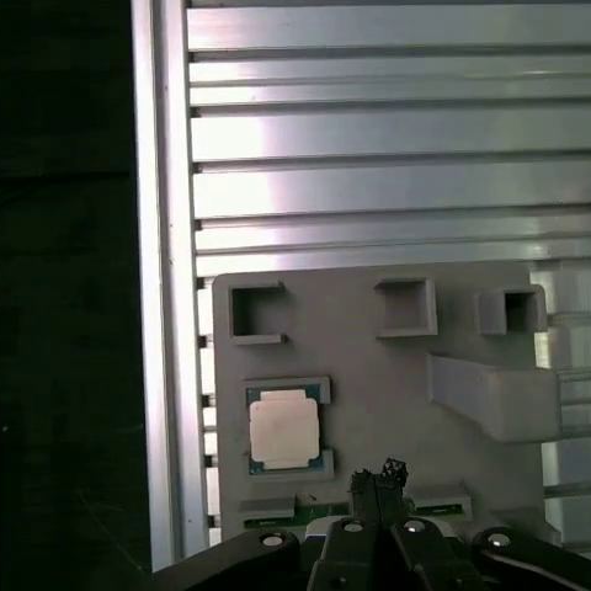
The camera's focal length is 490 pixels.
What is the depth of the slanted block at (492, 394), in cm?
20.0
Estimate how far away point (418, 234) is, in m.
0.344
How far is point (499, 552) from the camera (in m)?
0.105
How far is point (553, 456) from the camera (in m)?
0.340
